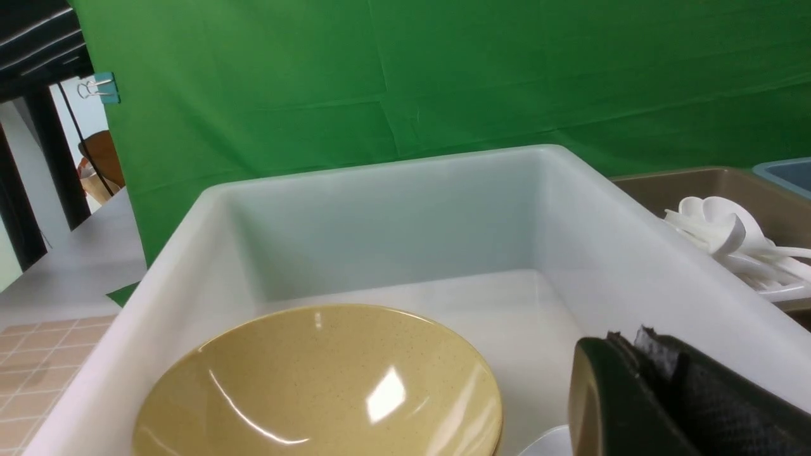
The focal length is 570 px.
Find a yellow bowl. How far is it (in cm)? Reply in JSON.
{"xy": [344, 379], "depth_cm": 44.7}
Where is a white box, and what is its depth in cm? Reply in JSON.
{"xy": [494, 241], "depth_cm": 68.0}
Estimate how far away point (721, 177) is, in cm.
68.8
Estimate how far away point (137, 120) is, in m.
0.65
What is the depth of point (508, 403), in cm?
48.5
